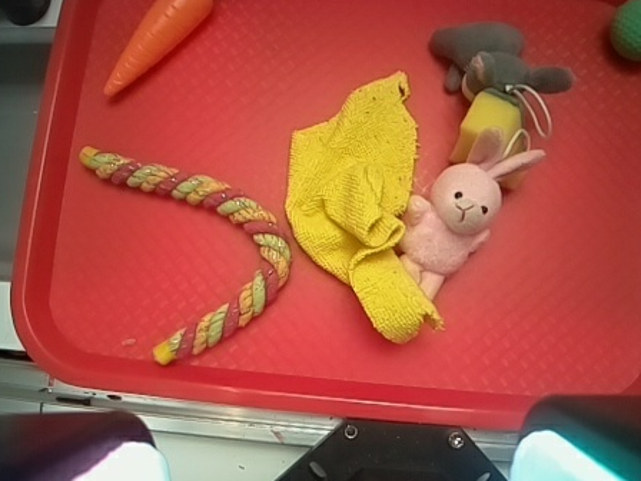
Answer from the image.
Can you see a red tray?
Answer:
Yes
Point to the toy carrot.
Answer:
[163, 25]
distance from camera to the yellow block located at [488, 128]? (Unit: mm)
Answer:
265 millimetres
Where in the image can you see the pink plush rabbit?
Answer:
[455, 212]
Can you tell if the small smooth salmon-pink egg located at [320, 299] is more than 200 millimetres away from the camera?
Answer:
Not in frame
